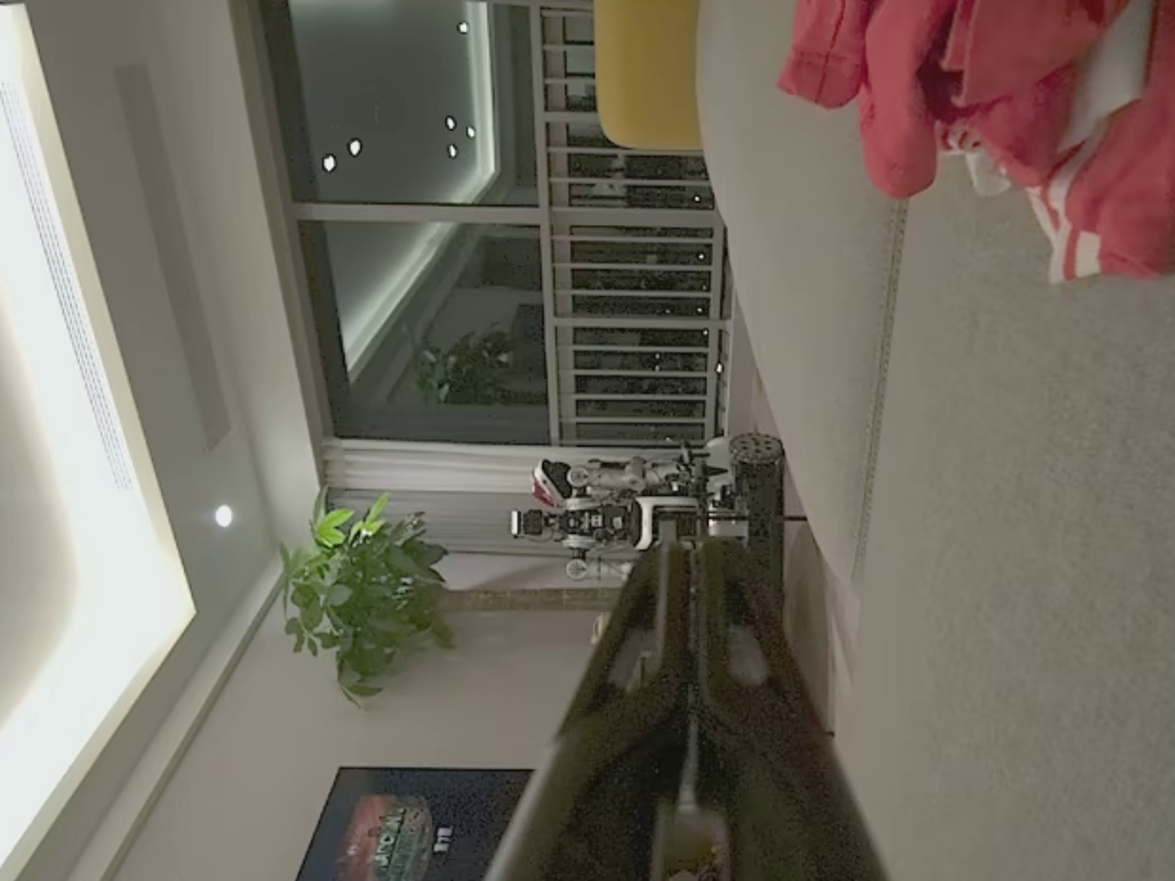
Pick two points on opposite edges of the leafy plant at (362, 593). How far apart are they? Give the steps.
Real span ≈ 68.4 cm
Edge pixels: (294, 639), (436, 545)
Span in pixels = √((436 − 294)² + (639 − 545)²) = 170 px
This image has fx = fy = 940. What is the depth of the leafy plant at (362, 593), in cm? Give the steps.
Distance from the camera = focal length × real span ÷ span in pixels = 940 × 68.4 ÷ 170 = 378.2 cm
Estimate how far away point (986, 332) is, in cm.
30.5
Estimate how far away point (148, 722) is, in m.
3.352
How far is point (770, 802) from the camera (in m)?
0.069
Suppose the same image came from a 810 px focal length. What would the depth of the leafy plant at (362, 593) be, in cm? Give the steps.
Distance from the camera = focal length × real span ÷ span in pixels = 810 × 68.4 ÷ 170 = 325.9 cm
